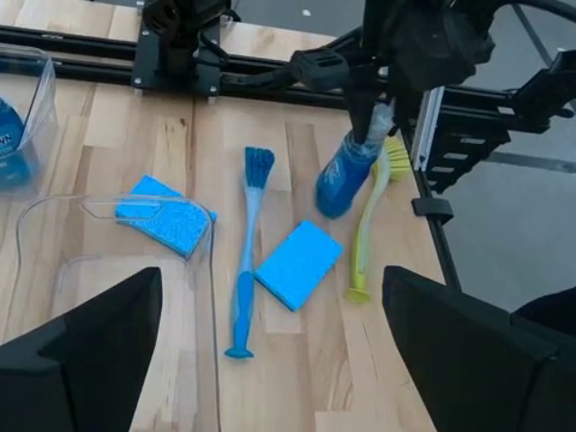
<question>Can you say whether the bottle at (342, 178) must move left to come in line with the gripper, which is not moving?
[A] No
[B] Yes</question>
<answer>[B] Yes</answer>
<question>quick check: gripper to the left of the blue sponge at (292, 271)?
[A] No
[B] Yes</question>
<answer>[B] Yes</answer>
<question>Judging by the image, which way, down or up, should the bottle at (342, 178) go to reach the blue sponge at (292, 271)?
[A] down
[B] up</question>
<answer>[A] down</answer>
